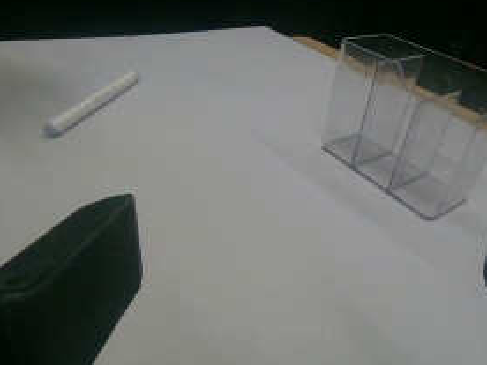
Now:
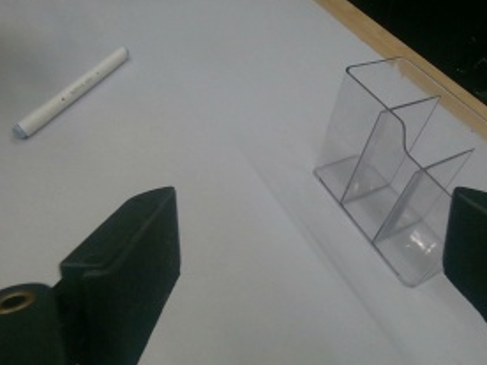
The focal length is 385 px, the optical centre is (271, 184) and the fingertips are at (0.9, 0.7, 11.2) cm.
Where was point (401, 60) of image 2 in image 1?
[386, 36]
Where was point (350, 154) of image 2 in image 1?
[350, 134]
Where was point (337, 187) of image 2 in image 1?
[346, 155]
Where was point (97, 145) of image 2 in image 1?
[123, 138]
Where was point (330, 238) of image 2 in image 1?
[349, 193]
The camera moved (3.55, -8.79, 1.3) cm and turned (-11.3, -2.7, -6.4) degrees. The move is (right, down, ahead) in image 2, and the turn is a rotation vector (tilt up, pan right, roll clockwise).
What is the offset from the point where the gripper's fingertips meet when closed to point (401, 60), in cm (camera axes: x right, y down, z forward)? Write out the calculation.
Match in image 1: (386, 36)
Lens distortion: small
With the camera's turn undone = (386, 36) rotated by (11.3, 2.7, 6.4) degrees = (441, -46)
Shift in y = -46 − 60 = -106 px
Pixels from centre = -46 − 184 = -230 px
Depth = (focal length × move down − pixels from centre × move ahead) / shift = (385 × (-8.79) − (-230) × 1.3) / (-106) = (-3384.15 − (-299)) / (-106) = -3085.15 / (-106) = 29.1 cm
Right of the camera = (x − centre x) × depth / focal length = (401 − 271) × 29.1 / 385 = 9.8 cm
Down from the camera = (y − centre y) × depth / focal length = (60 − 184) × 29.1 / 385 = -9.4 cm
From the fingertips = (right, down, depth) − fingertips = (9.8, -9.4, 29.1) − (0.9, 0.7, 11.2) = (8.9, -10.1, 17.9) cm
Is that point where the fingertips would close? no
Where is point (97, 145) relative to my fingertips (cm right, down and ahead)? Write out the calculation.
Match in image 1: (123, 138)
Lens distortion: small
With the camera's turn undone = (123, 138) rotated by (11.3, 2.7, 6.4) degrees = (147, 44)
Shift in y = 44 − 145 = -101 px
Pixels from centre = 44 − 184 = -140 px
Depth = (focal length × move down − pixels from centre × move ahead) / shift = (385 × (-8.79) − (-140) × 1.3) / (-101) = (-3384.15 − (-182)) / (-101) = -3202.15 / (-101) = 31.7 cm
Right of the camera = (x − centre x) × depth / focal length = (97 − 271) × 31.7 / 385 = -14.3 cm
Down from the camera = (y − centre y) × depth / focal length = (145 − 184) × 31.7 / 385 = -3.2 cm
From the fingertips = (right, down, depth) − fingertips = (-14.3, -3.2, 31.7) − (0.9, 0.7, 11.2) = (-15.2, -3.9, 20.5) cm
Is that point where the fingertips would close? no
